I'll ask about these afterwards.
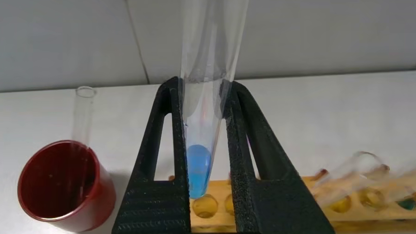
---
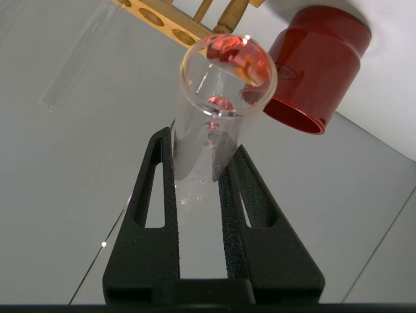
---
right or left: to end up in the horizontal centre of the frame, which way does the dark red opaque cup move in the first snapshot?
right

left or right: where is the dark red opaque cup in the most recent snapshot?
right

